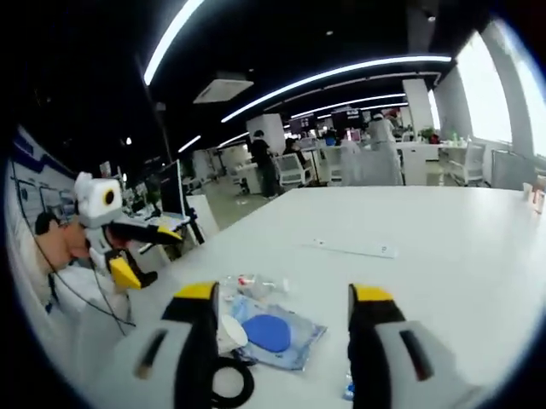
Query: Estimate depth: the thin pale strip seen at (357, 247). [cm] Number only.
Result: 48
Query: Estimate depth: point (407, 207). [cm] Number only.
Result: 59
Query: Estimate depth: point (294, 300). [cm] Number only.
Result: 36
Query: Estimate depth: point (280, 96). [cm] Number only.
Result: 479
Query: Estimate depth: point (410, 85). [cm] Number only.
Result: 313
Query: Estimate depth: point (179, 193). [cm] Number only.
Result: 63
